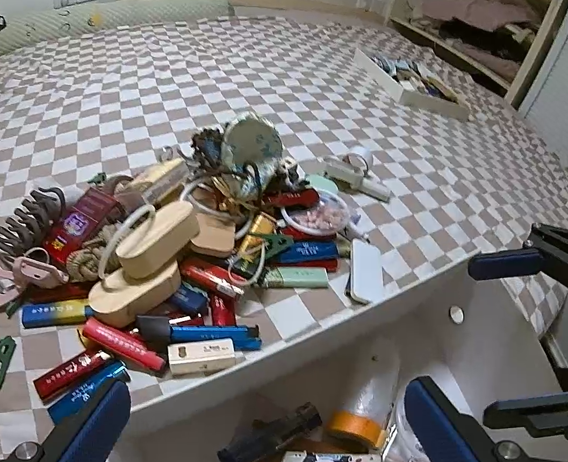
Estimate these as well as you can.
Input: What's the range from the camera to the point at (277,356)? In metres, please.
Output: 0.167 m
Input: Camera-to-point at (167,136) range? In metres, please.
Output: 0.490 m
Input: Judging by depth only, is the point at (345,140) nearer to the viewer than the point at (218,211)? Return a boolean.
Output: false
